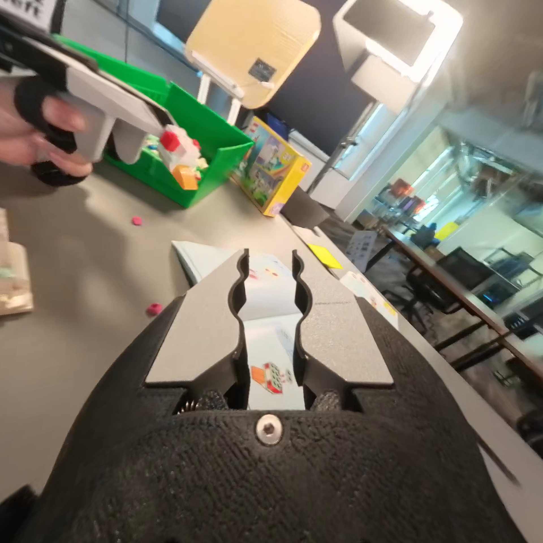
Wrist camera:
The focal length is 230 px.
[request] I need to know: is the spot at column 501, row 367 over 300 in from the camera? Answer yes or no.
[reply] no
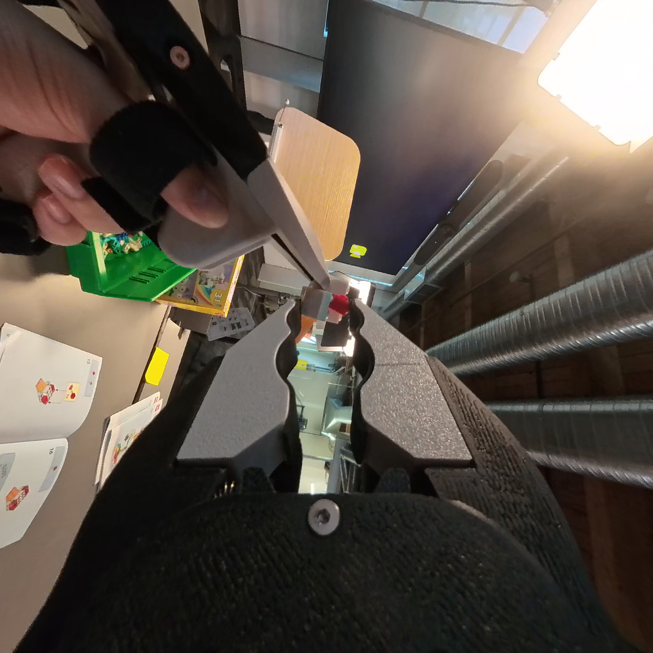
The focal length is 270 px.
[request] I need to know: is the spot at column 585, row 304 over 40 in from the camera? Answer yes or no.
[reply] yes
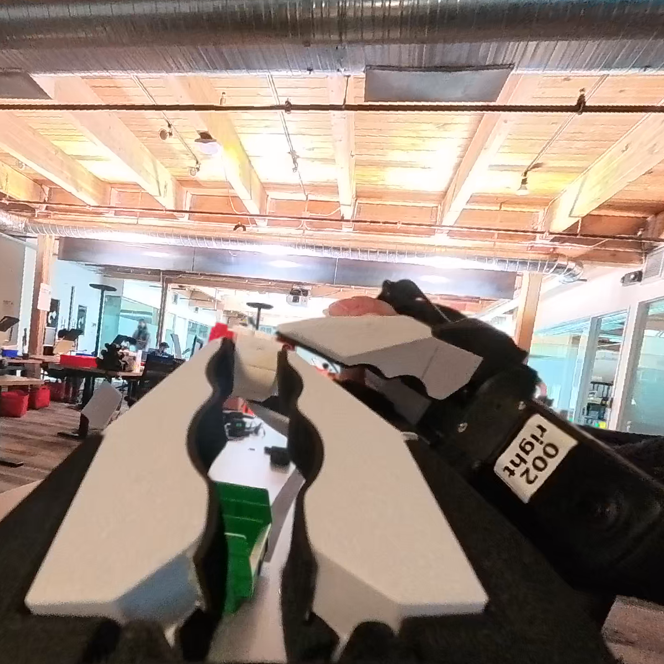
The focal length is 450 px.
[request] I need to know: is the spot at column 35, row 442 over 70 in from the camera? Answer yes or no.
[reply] yes
